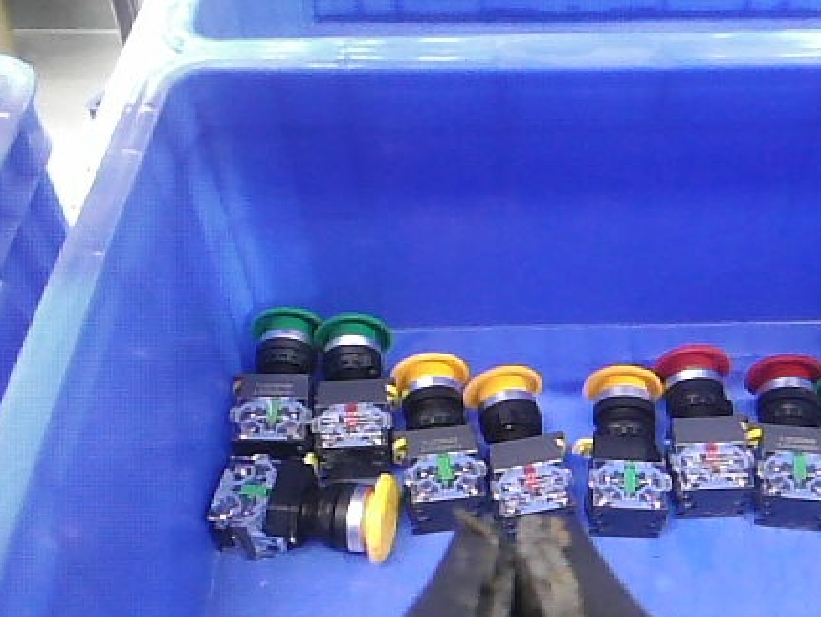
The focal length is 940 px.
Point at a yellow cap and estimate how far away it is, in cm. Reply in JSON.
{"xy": [500, 380], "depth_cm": 43.8}
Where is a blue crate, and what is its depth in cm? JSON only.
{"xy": [563, 217], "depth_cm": 44.3}
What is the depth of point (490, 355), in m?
0.49
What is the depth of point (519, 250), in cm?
45.7
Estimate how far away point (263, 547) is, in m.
0.40
